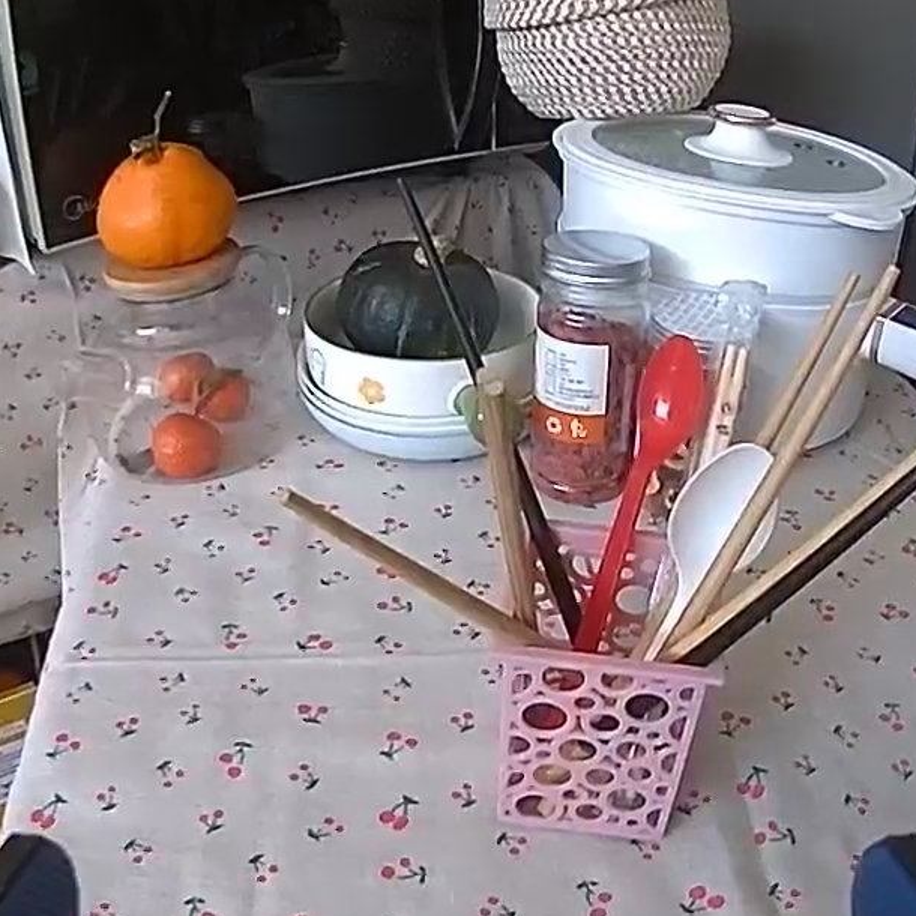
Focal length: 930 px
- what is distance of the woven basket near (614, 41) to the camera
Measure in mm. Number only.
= 502
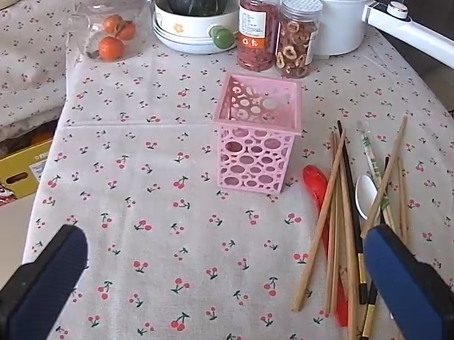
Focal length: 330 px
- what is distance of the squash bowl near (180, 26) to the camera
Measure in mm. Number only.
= 483
